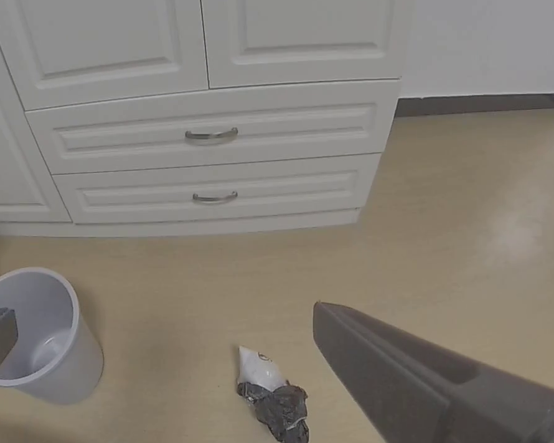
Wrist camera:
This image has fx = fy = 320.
Tell me how far into the scene the spot at (300,379) sits, measured from the camera. Give it in centimeters.
68.5
Depth reading at the spot at (286,148) in centimeters?
71.3
From this vantage point, how far off is the spot at (276,197) in centimeters?
82.7
I'd like the distance from the camera to the spot at (243,59). Give it in centimeters.
54.3
Tell me: the spot at (276,12) or the spot at (60,333), which is nearer the camera?
spot at (276,12)
how far between the spot at (300,379) and the spot at (243,59)
Give it in centimeters.
64.7
What's the depth of the spot at (380,104) in this frame in centimeters?
67.7
